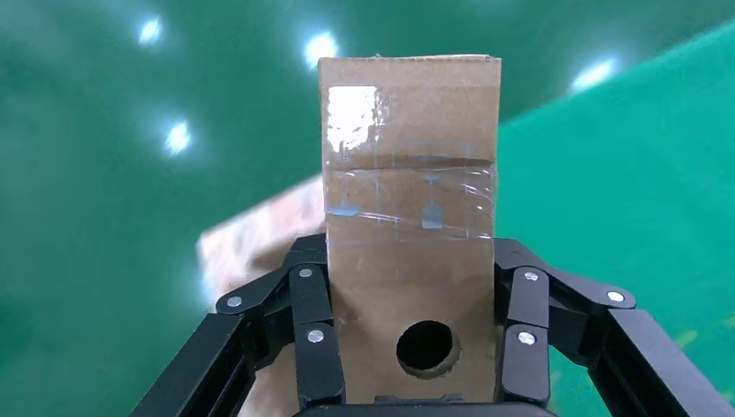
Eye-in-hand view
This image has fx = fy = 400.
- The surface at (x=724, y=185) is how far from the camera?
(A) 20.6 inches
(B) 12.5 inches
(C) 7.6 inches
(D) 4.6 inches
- A
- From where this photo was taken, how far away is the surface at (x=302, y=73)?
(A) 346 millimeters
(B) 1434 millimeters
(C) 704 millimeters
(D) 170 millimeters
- C
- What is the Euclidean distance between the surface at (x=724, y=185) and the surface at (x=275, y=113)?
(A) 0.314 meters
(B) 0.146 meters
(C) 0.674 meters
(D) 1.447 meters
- C
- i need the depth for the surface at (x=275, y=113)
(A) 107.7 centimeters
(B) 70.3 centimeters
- B
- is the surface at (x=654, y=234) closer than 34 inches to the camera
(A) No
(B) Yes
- B
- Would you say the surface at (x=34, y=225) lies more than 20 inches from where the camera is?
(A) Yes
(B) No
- A
